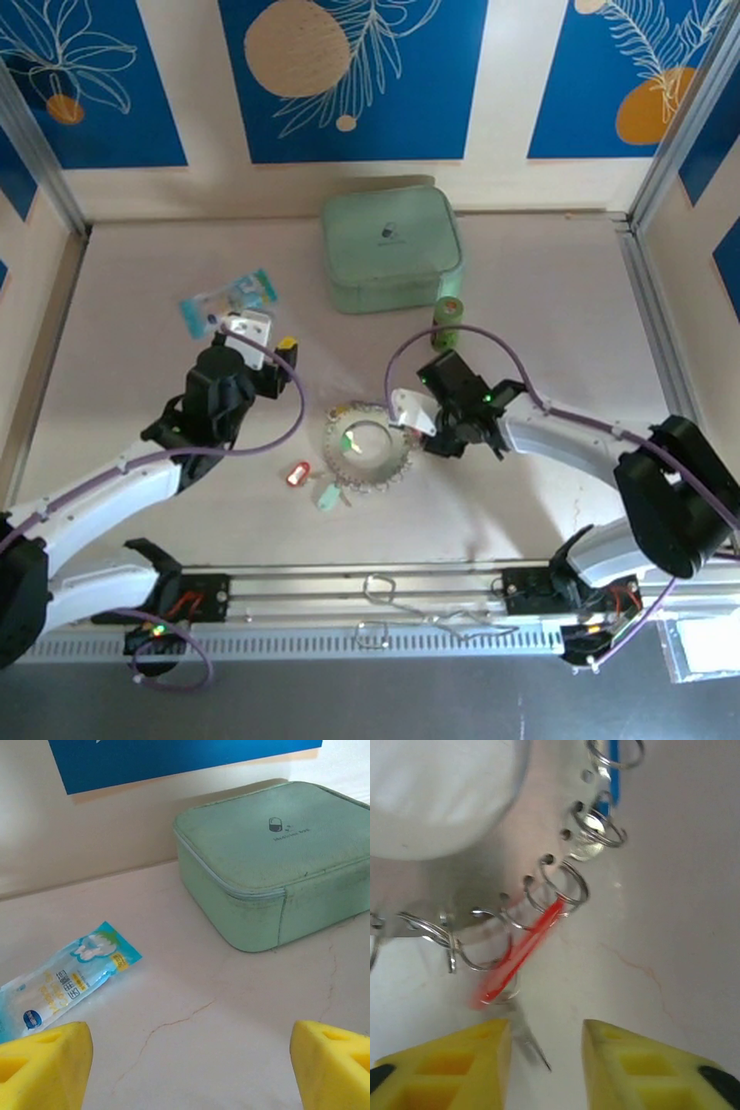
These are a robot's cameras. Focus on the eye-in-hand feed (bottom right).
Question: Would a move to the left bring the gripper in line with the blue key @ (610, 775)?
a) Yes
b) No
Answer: b)

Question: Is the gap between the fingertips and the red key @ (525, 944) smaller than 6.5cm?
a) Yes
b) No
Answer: a)

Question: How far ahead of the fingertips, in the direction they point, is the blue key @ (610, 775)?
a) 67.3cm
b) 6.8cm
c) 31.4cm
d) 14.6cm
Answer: b)

